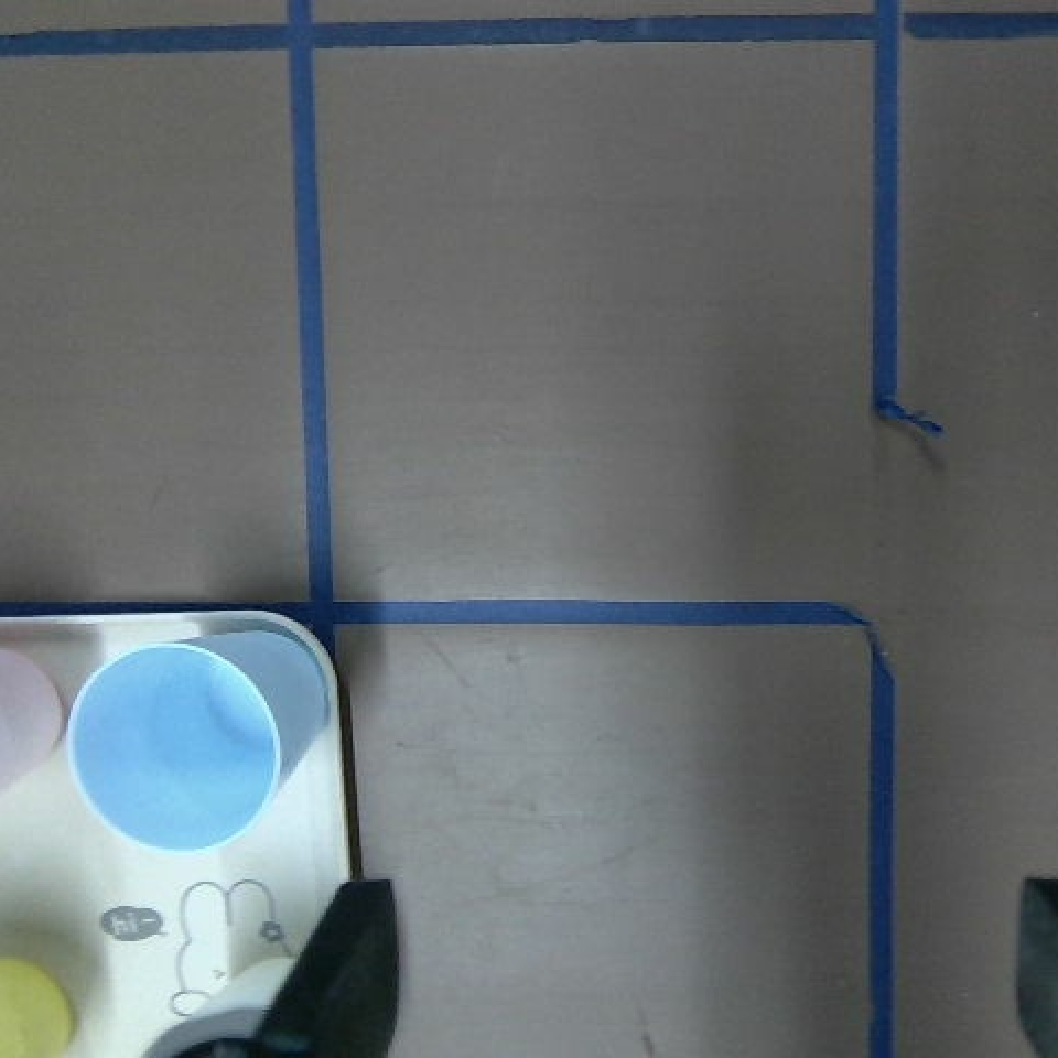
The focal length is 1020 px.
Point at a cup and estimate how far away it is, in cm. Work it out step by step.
Pixel: (188, 732)
Edge pixels: (184, 641), (217, 844)
Apparent size = √((217 - 184)² + (844 - 641)²) = 206 px
Real size ≈ 8.1 cm
Distance from the camera = focal length · real size / apparent size = 1020 · 8.1 / 206 = 40.1 cm
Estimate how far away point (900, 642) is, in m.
0.433
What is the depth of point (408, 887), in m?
0.450
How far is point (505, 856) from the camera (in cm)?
44.7
